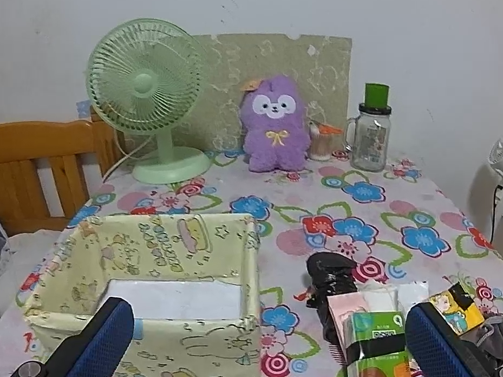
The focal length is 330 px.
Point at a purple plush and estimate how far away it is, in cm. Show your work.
Position in the image: (274, 109)
Opposite edges: (245, 128), (306, 120)
Span in pixels = sqrt((306 - 245)^2 + (128 - 120)^2) = 62 px
Real span ≈ 13.2 cm
Distance from the camera = focal length * real span / span in pixels = 330 * 13.2 / 62 = 70.3 cm
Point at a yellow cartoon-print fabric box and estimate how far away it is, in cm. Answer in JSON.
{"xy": [187, 353], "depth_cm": 23.3}
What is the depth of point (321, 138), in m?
0.725
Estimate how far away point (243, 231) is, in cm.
35.1
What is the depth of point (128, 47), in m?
0.484
